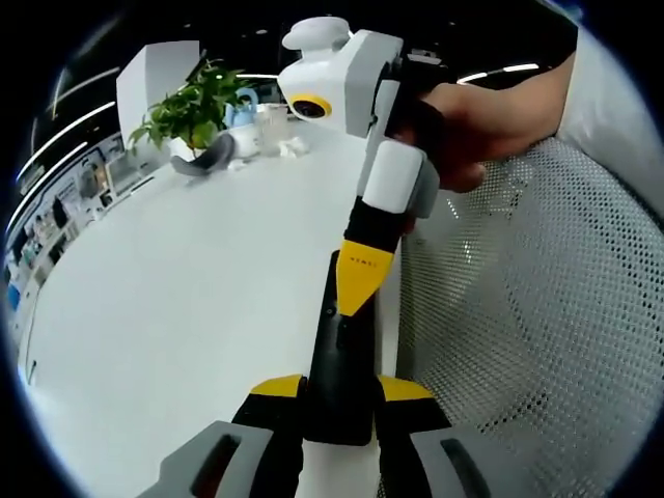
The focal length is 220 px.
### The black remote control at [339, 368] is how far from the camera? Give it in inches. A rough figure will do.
Approximately 4 inches.

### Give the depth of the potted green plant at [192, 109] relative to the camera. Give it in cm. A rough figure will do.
Its depth is about 34 centimetres.

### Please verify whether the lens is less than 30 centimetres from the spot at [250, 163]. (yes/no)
No

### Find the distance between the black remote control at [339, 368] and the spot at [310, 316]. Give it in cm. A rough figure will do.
Around 6 centimetres, point to point.

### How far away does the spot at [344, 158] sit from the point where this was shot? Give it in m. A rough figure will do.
The camera is 0.44 metres from the spot at [344, 158].

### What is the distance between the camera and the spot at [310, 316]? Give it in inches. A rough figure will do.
The depth is 6 inches.

